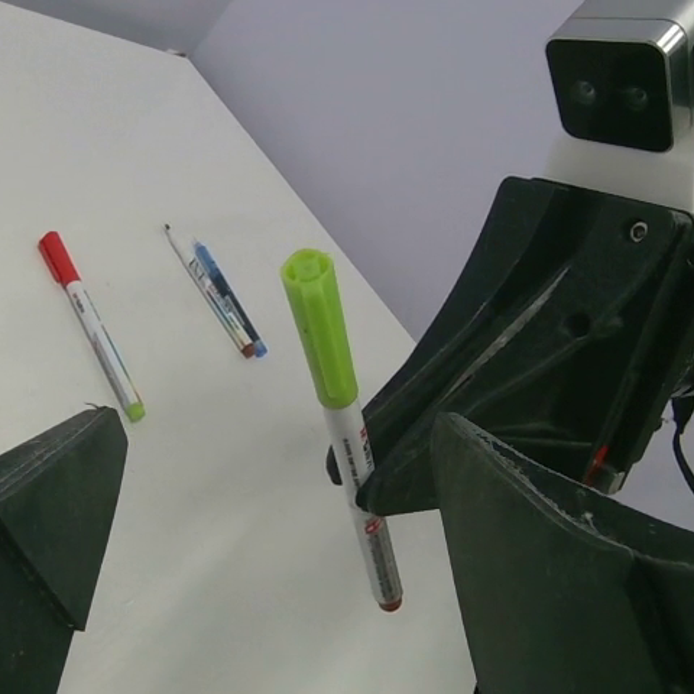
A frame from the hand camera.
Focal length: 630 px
<question>depth of the red cap near x=54, y=252
(A) 24.7 cm
(B) 15.3 cm
(C) 64.6 cm
(D) 40.0 cm</question>
<answer>(D)</answer>
<question>I need the width of the lime cap near x=310, y=275.</question>
<answer>1.1 cm</answer>
<question>please estimate depth for the blue pen near x=198, y=246
(A) 53.5 cm
(B) 29.4 cm</question>
<answer>(A)</answer>
